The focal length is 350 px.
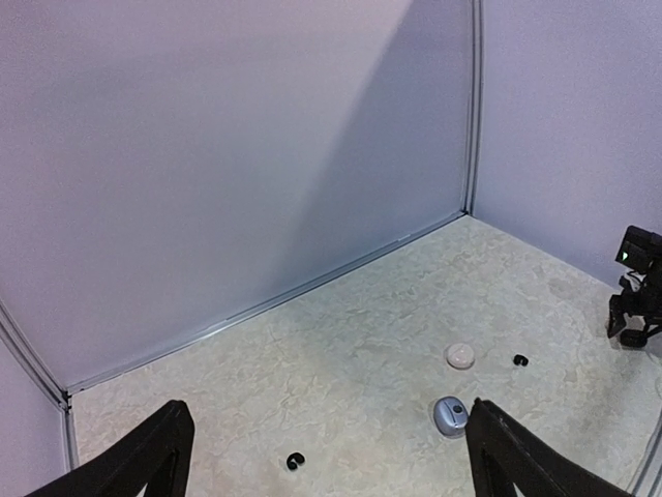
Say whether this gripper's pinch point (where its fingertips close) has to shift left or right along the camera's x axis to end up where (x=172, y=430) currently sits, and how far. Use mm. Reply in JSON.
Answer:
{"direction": "left", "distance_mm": 43}

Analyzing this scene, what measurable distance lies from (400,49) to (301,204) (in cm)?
41.0

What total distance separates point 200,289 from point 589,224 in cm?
92.1

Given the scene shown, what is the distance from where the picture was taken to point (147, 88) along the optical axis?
0.457m

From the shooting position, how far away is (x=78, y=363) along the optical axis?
54.6 centimetres

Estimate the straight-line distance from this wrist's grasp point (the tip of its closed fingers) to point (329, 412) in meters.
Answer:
0.458

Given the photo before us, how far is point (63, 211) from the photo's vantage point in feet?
1.472

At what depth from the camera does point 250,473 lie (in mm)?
415

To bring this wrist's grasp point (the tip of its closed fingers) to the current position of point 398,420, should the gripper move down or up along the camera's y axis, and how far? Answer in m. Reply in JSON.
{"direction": "down", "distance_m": 0.212}

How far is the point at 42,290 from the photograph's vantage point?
465mm

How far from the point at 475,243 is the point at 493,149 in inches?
11.38

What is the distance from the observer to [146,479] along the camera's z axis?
0.211 feet

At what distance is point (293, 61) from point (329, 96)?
0.343 ft

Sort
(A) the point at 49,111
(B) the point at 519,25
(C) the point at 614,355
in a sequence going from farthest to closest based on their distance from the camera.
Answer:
(B) the point at 519,25
(C) the point at 614,355
(A) the point at 49,111

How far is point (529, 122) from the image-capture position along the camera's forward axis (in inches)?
30.77

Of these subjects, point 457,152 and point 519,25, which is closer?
point 519,25

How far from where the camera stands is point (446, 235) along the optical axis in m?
0.910

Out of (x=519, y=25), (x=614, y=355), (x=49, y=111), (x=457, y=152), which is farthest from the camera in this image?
(x=457, y=152)

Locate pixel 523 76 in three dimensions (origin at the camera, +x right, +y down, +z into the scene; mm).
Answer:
(501, -428, 737)

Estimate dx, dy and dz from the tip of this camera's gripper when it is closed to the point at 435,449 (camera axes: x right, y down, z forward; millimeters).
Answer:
(153, 239, 334)

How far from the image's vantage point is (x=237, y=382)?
56.0 cm

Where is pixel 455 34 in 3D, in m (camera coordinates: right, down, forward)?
(0.328, -0.537, 0.758)

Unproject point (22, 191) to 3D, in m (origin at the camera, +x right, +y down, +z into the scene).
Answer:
(-0.469, -0.081, 0.395)

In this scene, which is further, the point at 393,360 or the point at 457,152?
the point at 457,152

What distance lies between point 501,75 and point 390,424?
86.8 cm

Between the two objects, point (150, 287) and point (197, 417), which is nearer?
point (197, 417)

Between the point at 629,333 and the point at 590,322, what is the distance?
93 millimetres
